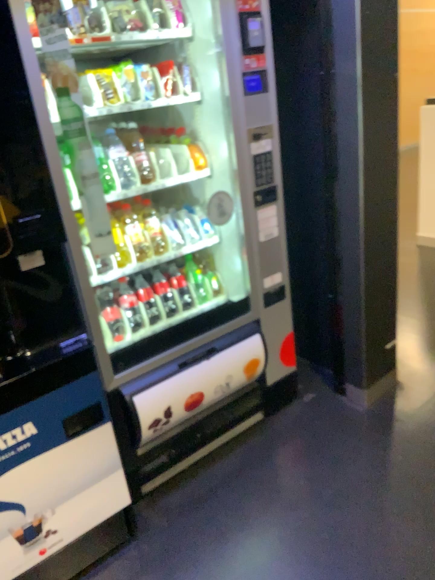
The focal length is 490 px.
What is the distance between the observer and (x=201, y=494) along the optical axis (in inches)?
72.0

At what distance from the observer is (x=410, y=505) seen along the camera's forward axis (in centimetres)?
167

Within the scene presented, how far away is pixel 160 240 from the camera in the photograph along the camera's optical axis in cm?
187

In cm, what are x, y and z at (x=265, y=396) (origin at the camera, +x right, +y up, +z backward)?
(22, -51, -221)

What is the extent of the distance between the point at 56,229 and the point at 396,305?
7.63ft

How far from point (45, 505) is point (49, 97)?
3.83 ft

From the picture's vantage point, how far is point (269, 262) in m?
1.94

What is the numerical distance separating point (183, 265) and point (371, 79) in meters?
1.05

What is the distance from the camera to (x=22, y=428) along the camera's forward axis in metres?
1.33

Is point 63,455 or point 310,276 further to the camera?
point 310,276

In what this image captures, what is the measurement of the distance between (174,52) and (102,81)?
421 millimetres

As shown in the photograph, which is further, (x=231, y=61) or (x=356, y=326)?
(x=356, y=326)

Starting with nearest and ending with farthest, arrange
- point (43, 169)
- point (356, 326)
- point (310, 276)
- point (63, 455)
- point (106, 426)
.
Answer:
1. point (43, 169)
2. point (63, 455)
3. point (106, 426)
4. point (356, 326)
5. point (310, 276)

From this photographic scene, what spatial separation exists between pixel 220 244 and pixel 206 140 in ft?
1.37

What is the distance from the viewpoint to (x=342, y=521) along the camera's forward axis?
164 cm

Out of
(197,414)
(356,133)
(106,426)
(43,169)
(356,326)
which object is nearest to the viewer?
(43,169)

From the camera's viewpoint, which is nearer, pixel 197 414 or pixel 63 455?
pixel 63 455

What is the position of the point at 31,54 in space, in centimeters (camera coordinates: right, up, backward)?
(-46, 57, -122)

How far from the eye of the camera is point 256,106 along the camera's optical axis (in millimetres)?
1777

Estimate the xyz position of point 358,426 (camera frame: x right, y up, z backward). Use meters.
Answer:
(0.60, -0.61, -2.08)

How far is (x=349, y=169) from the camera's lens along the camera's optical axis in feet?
5.96

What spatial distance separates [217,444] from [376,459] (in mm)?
628

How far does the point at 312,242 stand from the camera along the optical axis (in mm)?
2252
